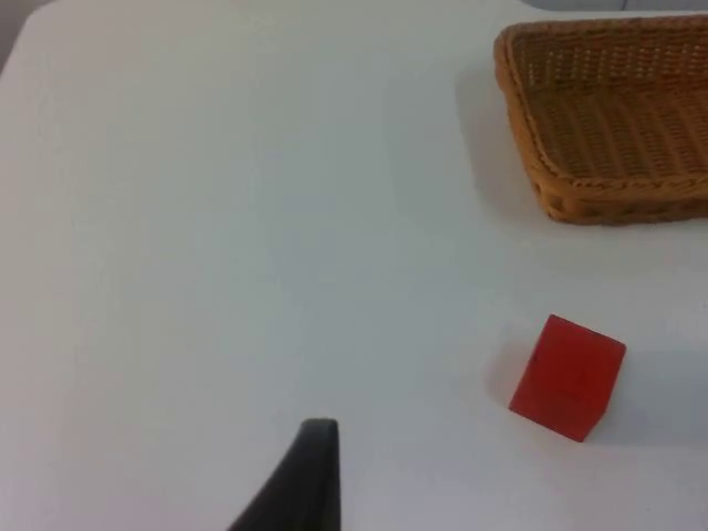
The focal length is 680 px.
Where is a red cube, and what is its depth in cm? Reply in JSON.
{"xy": [568, 375], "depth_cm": 39.6}
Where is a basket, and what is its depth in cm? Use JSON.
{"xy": [602, 121], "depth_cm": 57.7}
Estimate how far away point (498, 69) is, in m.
0.536
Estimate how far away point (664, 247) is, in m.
0.514
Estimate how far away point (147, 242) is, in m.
0.513
